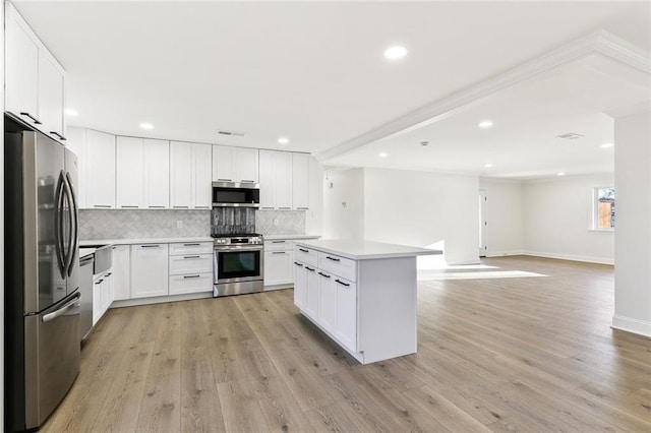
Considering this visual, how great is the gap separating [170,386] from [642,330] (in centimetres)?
452

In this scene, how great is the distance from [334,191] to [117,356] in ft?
21.2

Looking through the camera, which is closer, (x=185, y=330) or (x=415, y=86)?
(x=415, y=86)

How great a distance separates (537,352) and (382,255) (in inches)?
68.0

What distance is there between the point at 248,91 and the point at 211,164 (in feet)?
7.97

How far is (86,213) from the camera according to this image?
4.68m

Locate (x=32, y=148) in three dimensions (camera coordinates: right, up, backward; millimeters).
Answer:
(-1689, 389, -1841)

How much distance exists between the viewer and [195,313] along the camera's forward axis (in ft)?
13.6

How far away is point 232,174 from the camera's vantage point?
532cm

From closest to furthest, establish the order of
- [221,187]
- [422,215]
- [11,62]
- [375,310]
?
1. [11,62]
2. [375,310]
3. [221,187]
4. [422,215]

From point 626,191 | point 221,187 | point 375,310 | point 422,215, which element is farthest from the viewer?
point 422,215

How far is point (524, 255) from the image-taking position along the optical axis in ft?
33.1

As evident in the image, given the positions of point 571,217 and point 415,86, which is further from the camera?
point 571,217

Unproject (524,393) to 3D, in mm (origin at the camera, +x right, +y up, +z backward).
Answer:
(1386, -1238, -2230)

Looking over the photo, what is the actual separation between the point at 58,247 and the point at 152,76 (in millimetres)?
1562

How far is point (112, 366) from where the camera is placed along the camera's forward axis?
266cm

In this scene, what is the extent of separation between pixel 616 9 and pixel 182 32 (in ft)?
8.60

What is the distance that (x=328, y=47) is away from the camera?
7.45ft

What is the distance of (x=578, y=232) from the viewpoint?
29.3 ft

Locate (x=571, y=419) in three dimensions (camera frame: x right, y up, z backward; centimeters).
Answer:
(150, -124, -195)

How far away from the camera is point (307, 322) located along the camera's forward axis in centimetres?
374

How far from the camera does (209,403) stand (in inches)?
84.7

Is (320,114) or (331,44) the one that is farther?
(320,114)
